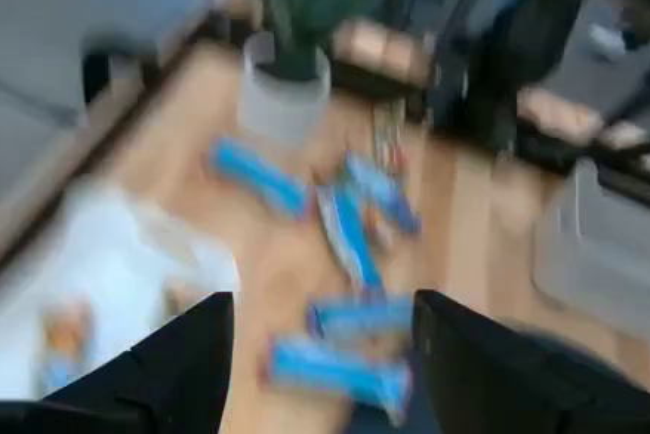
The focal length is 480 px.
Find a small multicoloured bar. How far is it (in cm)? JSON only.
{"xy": [311, 366], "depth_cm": 36.9}
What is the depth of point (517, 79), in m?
0.535
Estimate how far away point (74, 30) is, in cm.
202.1
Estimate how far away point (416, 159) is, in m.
0.585
